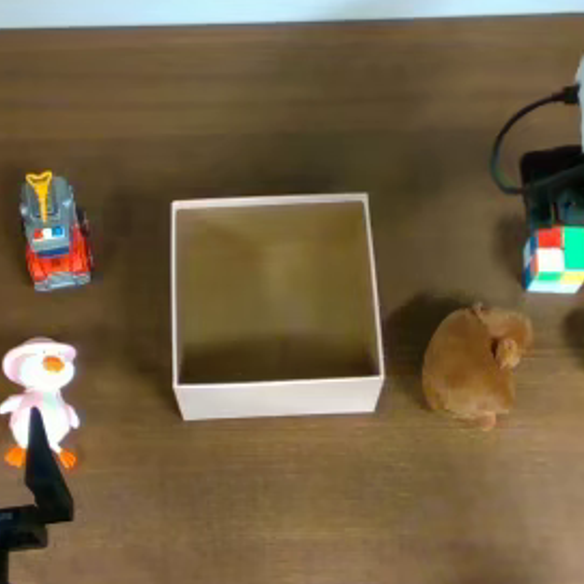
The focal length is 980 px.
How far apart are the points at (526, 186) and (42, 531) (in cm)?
48.3
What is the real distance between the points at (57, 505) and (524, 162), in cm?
47.3
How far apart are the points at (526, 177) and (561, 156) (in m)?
0.034
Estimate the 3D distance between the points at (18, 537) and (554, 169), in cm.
51.7
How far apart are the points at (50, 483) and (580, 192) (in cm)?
48.2
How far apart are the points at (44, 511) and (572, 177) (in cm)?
50.0
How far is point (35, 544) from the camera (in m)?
0.741
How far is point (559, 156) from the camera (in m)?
0.815
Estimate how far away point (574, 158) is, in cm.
81.5
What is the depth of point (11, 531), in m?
0.708
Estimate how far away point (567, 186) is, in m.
0.814
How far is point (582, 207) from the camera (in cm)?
81.3
